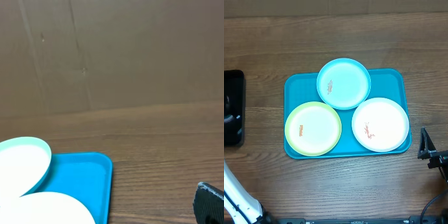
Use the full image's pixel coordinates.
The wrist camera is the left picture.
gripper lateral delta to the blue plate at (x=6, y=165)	left by 184 millimetres
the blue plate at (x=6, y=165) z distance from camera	446 millimetres
